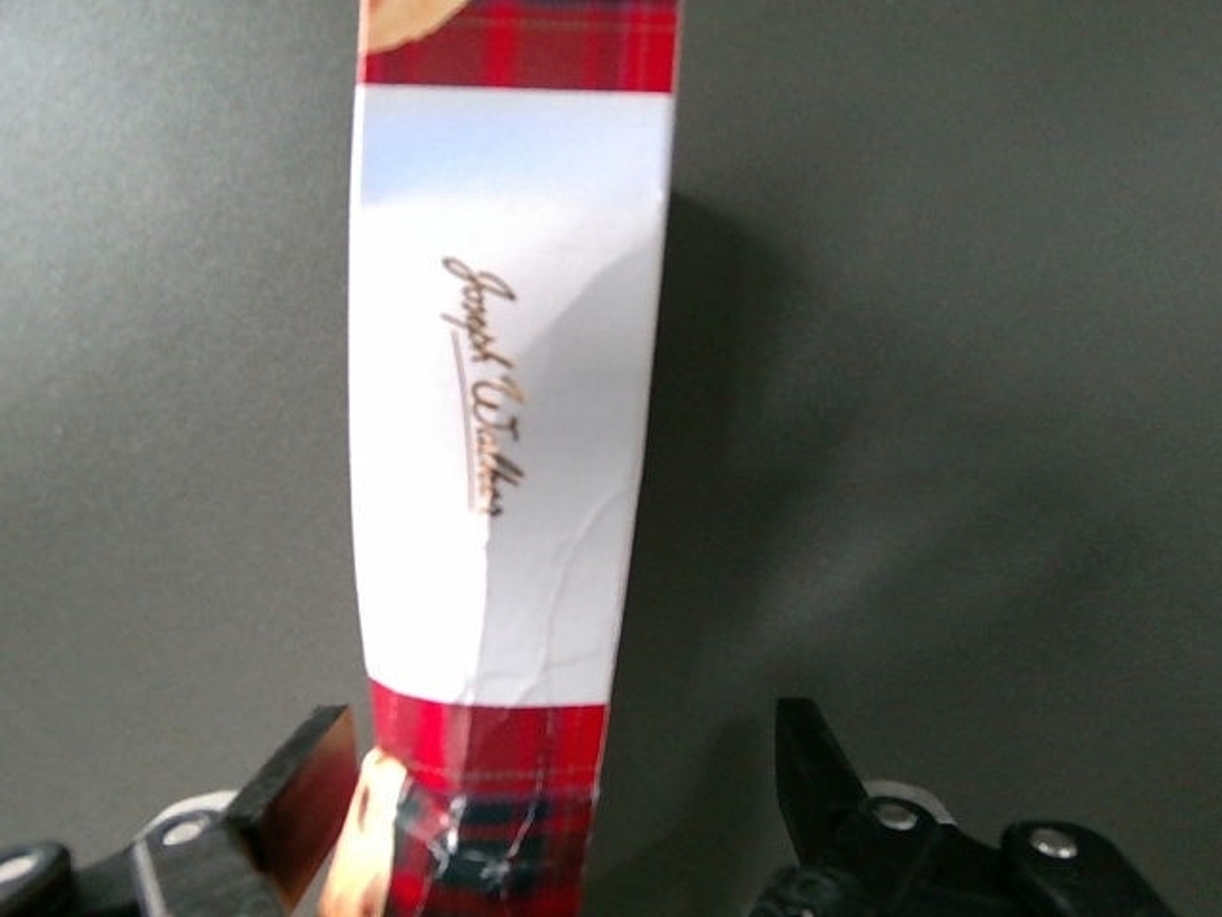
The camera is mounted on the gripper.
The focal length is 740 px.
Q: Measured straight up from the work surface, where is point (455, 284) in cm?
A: It's 8.3 cm up.
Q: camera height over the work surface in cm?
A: The camera is at 16.9 cm.
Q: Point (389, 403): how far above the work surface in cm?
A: It's 8.1 cm up.
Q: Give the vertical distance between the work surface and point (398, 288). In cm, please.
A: It's 8.3 cm up.
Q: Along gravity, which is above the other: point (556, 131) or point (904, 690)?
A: Point (556, 131) is higher.
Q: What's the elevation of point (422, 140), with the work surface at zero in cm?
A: Its height is 8.4 cm.
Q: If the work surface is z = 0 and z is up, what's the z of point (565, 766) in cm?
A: It's 7.1 cm up.
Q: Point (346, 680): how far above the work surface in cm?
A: It's 0.0 cm up.
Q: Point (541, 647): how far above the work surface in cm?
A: Its height is 7.5 cm.
